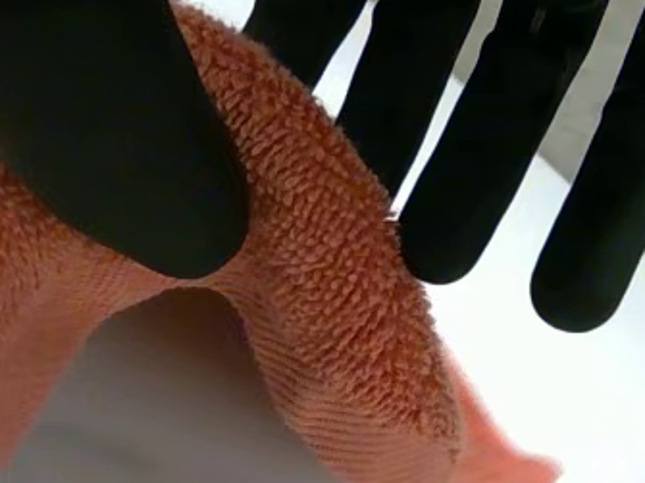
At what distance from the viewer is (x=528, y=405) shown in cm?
32.4

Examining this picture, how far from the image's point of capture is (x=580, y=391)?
359mm

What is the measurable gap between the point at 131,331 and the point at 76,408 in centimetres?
3.5

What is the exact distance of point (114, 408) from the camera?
0.206m

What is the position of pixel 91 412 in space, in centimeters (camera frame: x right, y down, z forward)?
(-6.2, 4.6, 20.2)

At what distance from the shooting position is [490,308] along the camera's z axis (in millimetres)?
374

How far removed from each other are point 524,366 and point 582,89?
338 millimetres

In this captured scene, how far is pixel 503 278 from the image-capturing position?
41.2cm

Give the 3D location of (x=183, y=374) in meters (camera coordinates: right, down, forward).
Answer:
(-0.042, 0.040, 0.227)

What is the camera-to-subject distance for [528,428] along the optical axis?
1.016 feet

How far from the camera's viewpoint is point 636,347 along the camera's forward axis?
0.442m

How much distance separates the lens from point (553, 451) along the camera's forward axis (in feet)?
1.005

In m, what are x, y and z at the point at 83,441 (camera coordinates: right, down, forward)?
(-0.062, 0.052, 0.194)

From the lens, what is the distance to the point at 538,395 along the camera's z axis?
0.336 m
